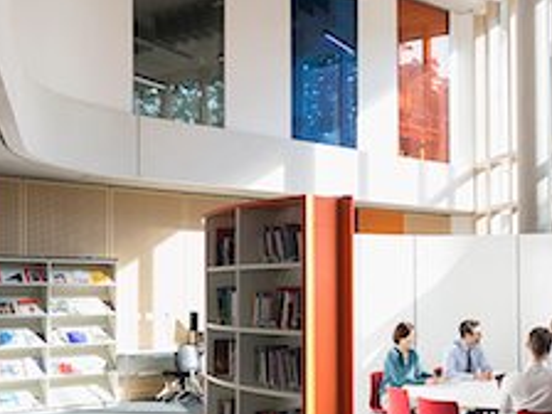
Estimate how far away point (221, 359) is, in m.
5.480
